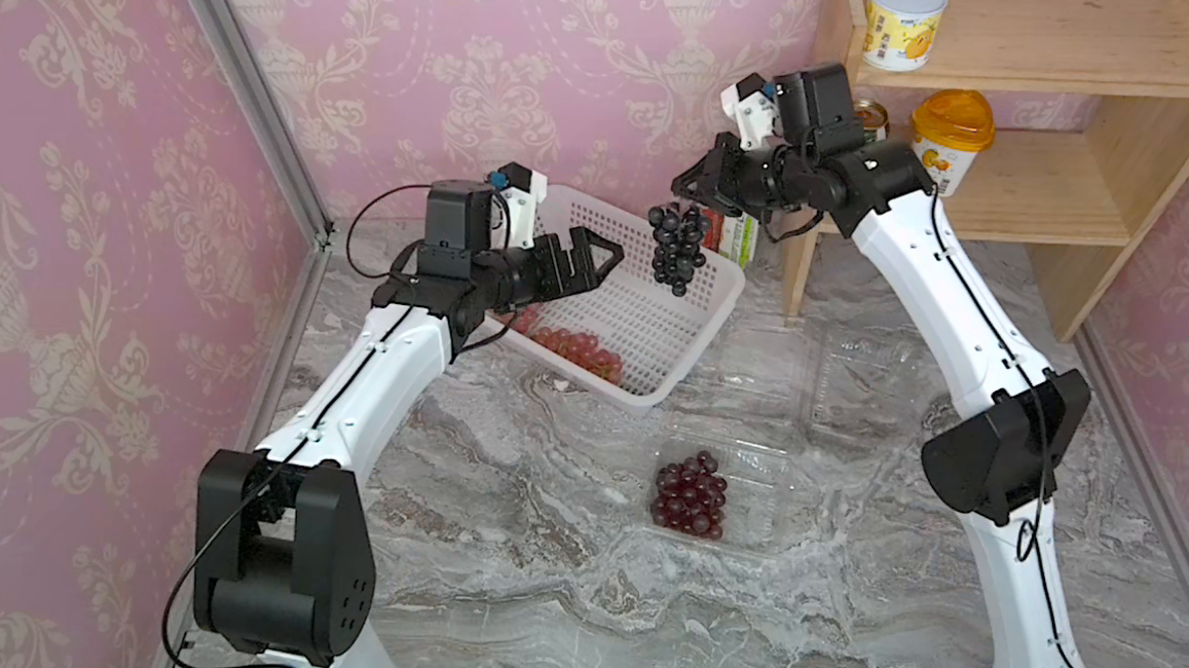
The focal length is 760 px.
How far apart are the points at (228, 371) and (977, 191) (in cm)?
100.7
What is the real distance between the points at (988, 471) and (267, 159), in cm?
103.8
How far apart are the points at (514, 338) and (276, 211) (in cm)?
47.2
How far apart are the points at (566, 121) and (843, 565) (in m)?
0.70
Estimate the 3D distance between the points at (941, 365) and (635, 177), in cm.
67.8
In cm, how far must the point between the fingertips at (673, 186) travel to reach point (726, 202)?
10.1
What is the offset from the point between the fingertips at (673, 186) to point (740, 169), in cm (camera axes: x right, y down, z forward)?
6.2, -0.4, -9.1
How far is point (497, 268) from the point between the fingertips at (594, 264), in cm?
15.3
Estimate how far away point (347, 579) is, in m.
0.48
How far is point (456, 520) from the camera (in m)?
0.92
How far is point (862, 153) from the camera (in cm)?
64.1
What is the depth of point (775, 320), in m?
1.11
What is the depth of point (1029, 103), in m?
1.09
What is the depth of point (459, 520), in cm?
92.1
